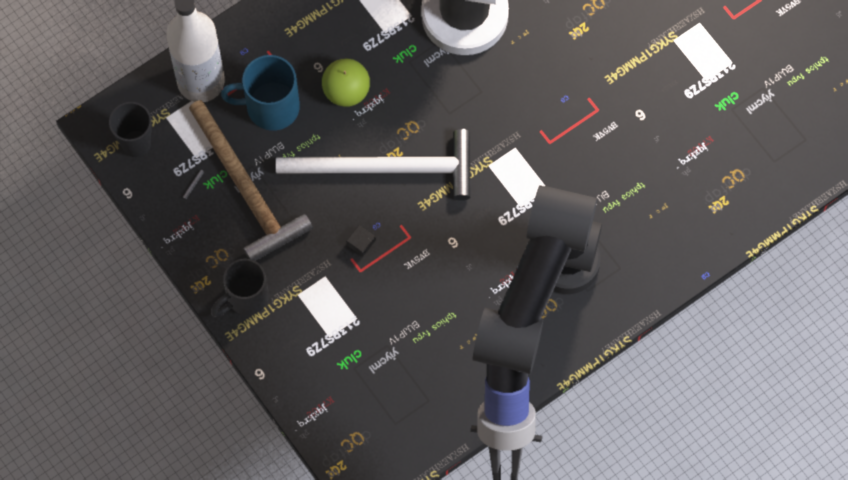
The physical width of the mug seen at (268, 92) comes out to eleven centimetres.
